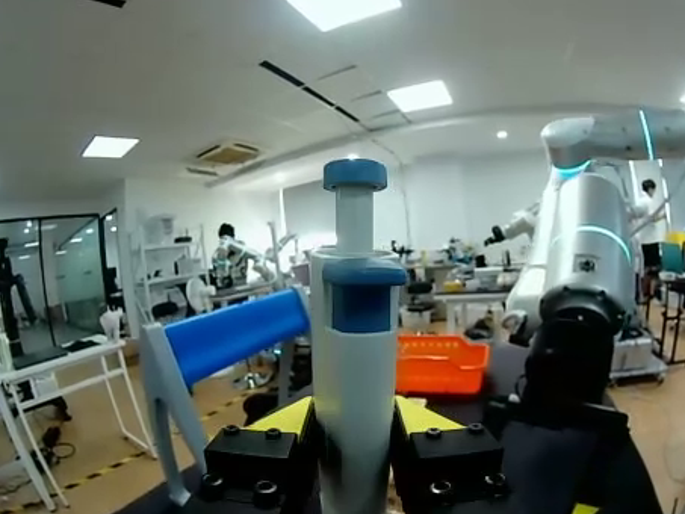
depth of the point at 242,256 (m): 3.18
the point at 419,263 vs the point at 210,425 depth delta (m): 2.63
the point at 484,278 depth from viewpoint (m): 2.00
the point at 478,322 camera distance (m): 2.73
straight-line distance the point at 484,278 to the point at 210,425 (m): 2.13
distance camera to the point at 97,141 (m): 2.54
the point at 457,301 distance from viewpoint (m): 1.81
